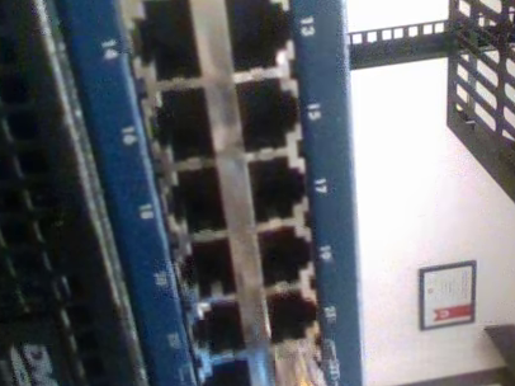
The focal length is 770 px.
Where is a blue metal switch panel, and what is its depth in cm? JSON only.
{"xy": [321, 165], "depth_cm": 13.8}
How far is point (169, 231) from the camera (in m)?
0.139
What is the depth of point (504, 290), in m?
4.348
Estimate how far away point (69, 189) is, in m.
0.121
